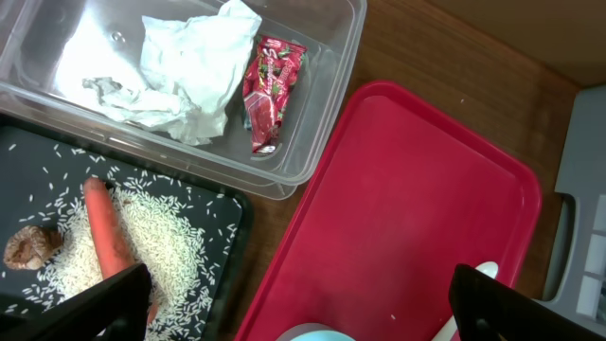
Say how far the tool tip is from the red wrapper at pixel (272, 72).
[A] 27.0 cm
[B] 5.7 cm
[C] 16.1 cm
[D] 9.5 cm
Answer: A
